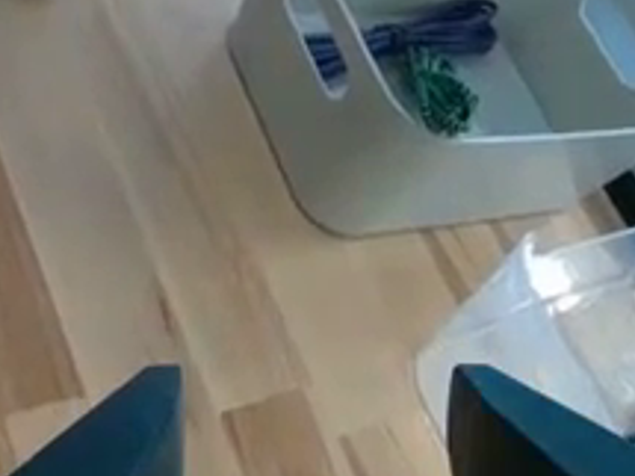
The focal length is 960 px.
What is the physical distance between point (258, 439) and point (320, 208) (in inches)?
4.20

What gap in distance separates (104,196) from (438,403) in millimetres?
156

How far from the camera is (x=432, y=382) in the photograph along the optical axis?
0.396m

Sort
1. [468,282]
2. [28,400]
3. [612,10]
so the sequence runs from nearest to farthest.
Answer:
[28,400], [468,282], [612,10]

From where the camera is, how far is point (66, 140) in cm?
37.0

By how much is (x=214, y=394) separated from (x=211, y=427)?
0.013m

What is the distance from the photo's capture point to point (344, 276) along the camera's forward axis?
15.92 inches

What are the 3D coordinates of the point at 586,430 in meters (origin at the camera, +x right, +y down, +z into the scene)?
(0.024, 0.017, 0.088)

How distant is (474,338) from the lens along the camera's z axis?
402 mm

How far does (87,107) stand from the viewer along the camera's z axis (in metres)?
0.383

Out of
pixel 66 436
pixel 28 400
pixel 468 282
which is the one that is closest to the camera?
pixel 66 436

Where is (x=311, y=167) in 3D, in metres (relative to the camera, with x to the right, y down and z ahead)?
(-0.003, -0.029, 0.398)

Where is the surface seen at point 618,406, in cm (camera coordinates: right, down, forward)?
(13.3, 7.5, 43.6)

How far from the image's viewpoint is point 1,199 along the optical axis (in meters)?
0.341

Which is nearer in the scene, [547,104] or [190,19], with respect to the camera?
[190,19]

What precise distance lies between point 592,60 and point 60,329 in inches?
12.32

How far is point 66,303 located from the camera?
0.333 metres

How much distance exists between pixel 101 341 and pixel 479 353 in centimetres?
16.1

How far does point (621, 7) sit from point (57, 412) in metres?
0.345

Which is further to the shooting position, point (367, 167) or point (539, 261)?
point (539, 261)

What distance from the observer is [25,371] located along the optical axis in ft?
1.023

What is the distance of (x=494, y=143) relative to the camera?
0.367 m

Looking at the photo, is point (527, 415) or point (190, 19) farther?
point (190, 19)
